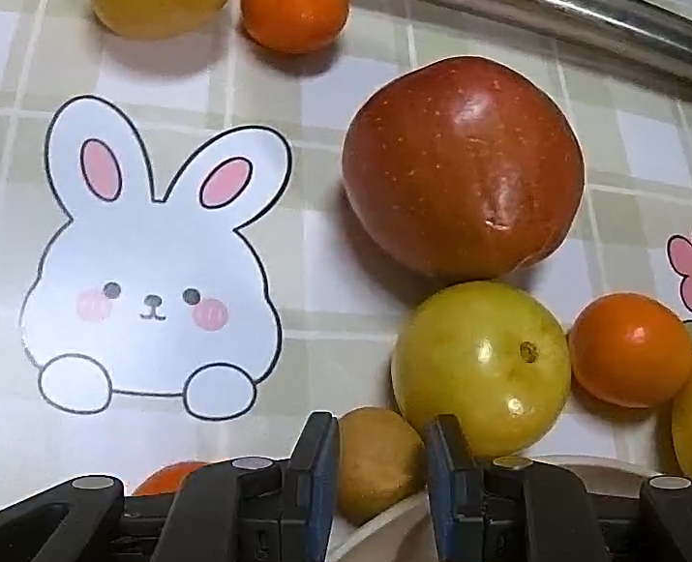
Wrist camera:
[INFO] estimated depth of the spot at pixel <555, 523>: 9 cm
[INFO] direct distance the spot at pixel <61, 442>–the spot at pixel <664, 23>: 27 cm
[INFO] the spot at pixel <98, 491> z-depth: 9 cm
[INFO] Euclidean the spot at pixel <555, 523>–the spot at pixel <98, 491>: 6 cm
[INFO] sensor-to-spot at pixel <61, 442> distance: 17 cm
